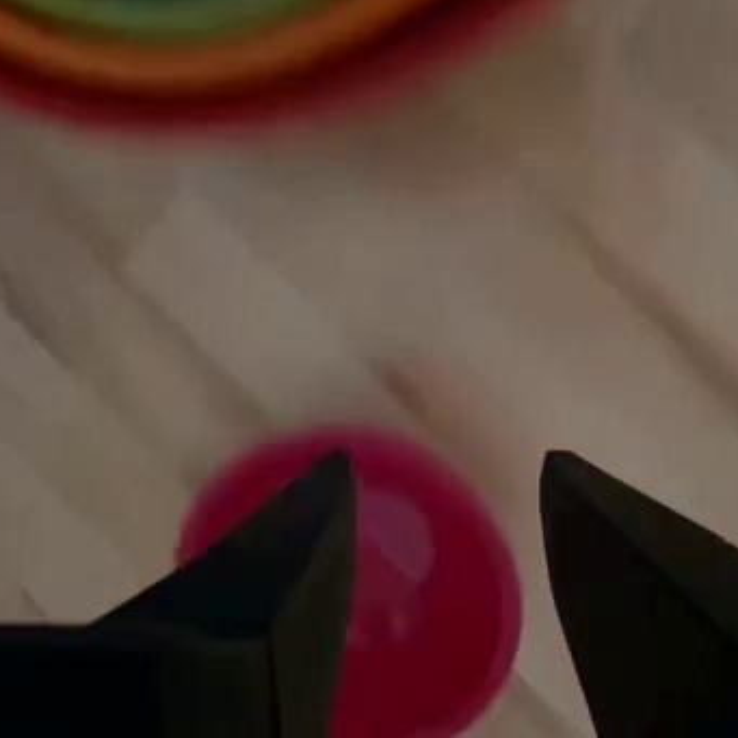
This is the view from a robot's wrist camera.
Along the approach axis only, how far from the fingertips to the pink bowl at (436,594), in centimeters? approximately 10.9 centimeters
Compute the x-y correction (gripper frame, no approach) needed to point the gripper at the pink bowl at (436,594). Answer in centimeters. 0.8 centimeters right, then 11.4 centimeters down
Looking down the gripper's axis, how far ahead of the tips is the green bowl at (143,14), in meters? approximately 0.197 meters
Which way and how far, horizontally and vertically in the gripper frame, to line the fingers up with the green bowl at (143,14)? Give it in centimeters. 10.3 centimeters left, then 8.3 centimeters up
